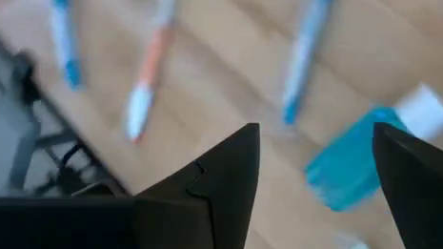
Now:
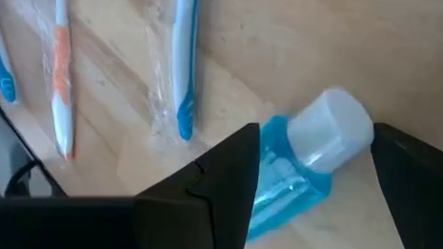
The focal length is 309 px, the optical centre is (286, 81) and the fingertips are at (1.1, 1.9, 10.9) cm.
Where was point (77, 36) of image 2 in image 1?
[175, 36]
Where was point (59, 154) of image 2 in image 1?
[124, 138]
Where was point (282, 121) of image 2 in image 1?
[388, 110]
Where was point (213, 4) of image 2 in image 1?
[329, 23]
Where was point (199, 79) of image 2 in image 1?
[309, 80]
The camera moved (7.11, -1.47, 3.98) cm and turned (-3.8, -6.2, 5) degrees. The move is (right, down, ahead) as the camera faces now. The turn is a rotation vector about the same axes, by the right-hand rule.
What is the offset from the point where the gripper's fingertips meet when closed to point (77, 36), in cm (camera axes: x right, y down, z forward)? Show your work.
In image 1: (175, 36)
Lens distortion: small
With the camera's turn undone = (175, 36) rotated by (3.8, 6.2, -5) degrees = (206, 25)
Disparity in x = 206 - 77 = 129 px
Pixels from centre = 206 - 286 = -80 px
Depth = (focal length · move right - pixels from centre · move ahead) / disparity = (309 · 7.11 - (-80) · 3.98) / 129 = (2196.99 - (-318.4)) / 129 = 2515.39 / 129 = 19.5 cm
Right of the camera ≈ -13.4 cm
Down from the camera ≈ -2.9 cm
Offset = (right, down, depth) - fingertips = (-13.4, -2.9, 19.5) - (1.1, 1.9, 10.9) = (-14.5, -4.8, 8.6) cm
Between the fingers? no
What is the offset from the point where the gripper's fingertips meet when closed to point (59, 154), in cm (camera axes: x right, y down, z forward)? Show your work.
In image 1: (124, 138)
Lens distortion: small
With the camera's turn undone = (124, 138) rotated by (3.8, 6.2, -5) degrees = (170, 127)
Disparity in x = 170 - 59 = 111 px
Pixels from centre = 170 - 286 = -116 px
Depth = (focal length · move right - pixels from centre · move ahead) / disparity = (309 · 7.11 - (-116) · 3.98) / 111 = (2196.99 - (-461.68)) / 111 = 2658.67 / 111 = 24.0 cm
Right of the camera ≈ -17.9 cm
Down from the camera ≈ 5.7 cm
Offset = (right, down, depth) - fingertips = (-17.9, 5.7, 24.0) - (1.1, 1.9, 10.9) = (-19.0, 3.8, 13.1) cm
Between the fingers? no
